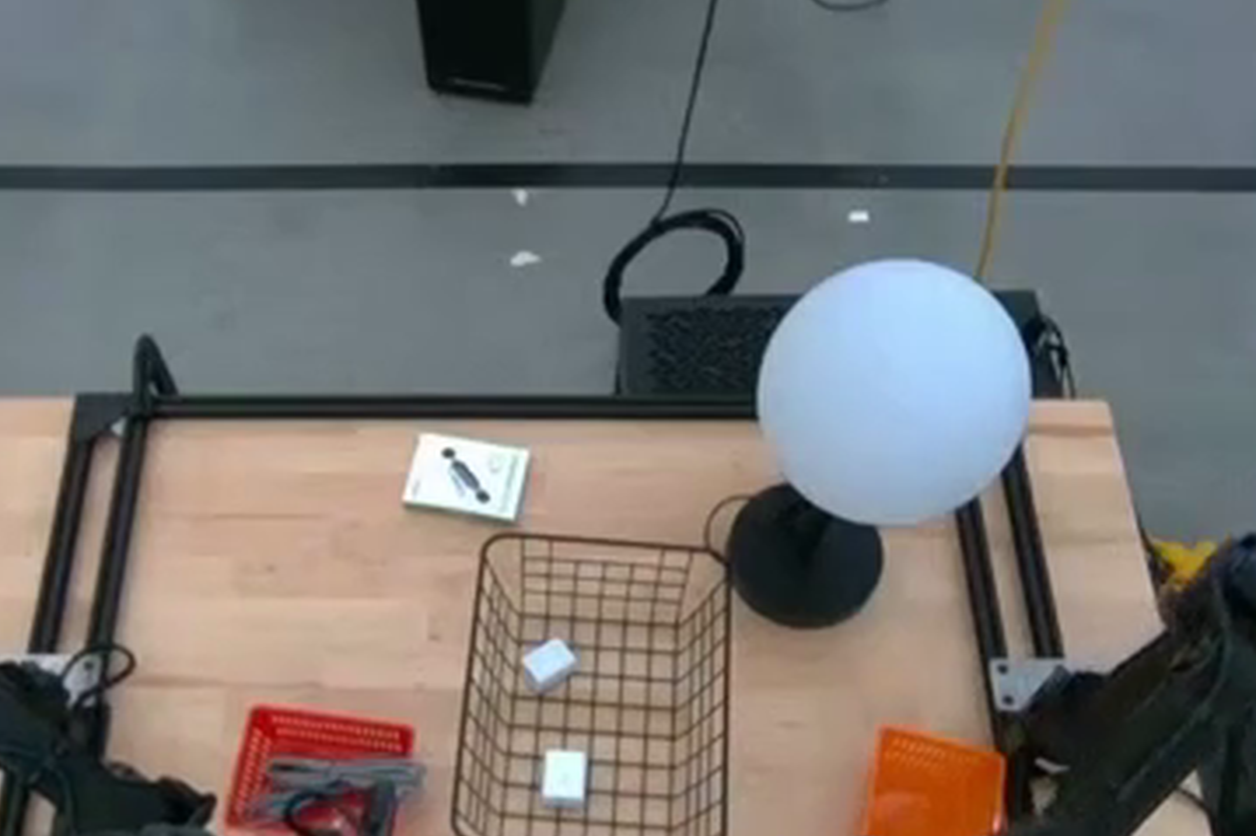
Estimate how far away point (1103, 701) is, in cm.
84.3
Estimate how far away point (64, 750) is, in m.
0.72
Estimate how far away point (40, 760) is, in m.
0.71
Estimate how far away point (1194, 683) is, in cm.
62.4
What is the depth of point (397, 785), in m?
0.78
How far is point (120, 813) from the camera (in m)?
0.74
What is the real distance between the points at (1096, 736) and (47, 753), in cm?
77.1
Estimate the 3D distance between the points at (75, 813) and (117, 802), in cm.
2.6
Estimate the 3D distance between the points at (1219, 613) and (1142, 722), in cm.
8.0
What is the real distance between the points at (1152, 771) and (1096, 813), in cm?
3.8
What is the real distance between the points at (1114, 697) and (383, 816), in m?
0.55
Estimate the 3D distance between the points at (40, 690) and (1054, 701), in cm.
81.8
